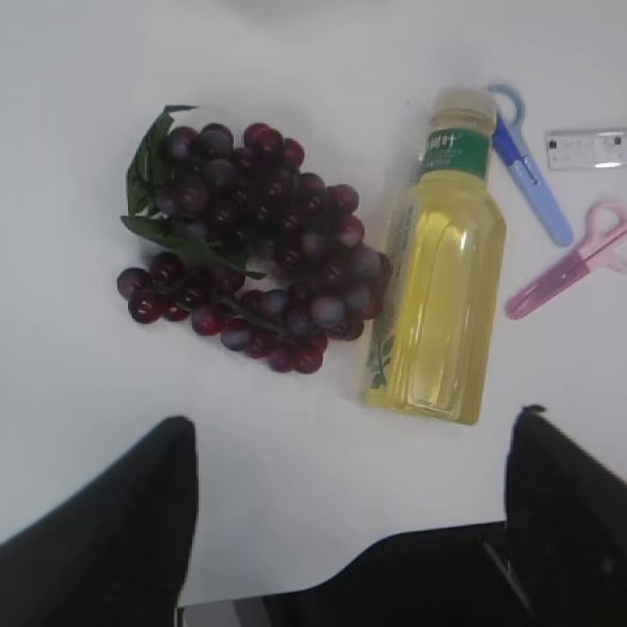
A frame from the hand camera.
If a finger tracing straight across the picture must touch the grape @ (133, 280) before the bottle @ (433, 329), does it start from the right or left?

left

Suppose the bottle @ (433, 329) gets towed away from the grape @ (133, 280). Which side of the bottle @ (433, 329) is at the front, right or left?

right

